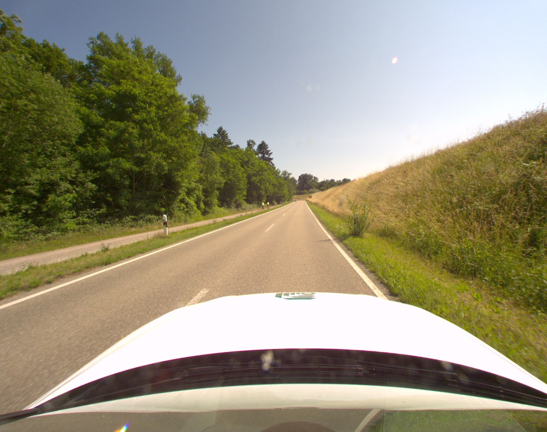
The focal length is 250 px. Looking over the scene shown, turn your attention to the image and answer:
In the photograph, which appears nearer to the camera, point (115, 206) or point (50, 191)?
point (50, 191)

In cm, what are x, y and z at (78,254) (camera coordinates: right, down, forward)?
(-735, 141, 1011)

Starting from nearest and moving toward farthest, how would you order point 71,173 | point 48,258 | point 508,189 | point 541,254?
point 541,254 < point 508,189 < point 48,258 < point 71,173

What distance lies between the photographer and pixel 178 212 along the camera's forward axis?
2299cm

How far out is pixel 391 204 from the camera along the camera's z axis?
1217 cm

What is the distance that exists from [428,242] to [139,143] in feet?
54.1

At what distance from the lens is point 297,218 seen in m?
19.7

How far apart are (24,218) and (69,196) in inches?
75.6

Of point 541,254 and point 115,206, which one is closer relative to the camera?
point 541,254

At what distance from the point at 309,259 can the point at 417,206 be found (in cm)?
675

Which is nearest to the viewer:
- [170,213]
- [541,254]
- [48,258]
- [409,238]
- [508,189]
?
[541,254]

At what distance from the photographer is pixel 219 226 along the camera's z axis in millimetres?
14931

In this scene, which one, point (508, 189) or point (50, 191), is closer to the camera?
point (508, 189)

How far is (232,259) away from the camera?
6635 mm

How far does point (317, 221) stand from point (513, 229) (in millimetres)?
12502

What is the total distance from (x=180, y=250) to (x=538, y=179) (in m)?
9.77

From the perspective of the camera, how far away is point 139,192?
749 inches

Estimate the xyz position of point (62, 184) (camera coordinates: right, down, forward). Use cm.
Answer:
(-1028, -156, 1288)

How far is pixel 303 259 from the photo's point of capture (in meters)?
6.45

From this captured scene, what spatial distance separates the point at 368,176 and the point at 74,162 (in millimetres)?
26526

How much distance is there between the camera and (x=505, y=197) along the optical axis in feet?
19.0

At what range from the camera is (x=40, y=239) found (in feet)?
39.4

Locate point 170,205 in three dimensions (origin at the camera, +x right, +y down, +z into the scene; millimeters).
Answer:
(-8730, -984, 21912)
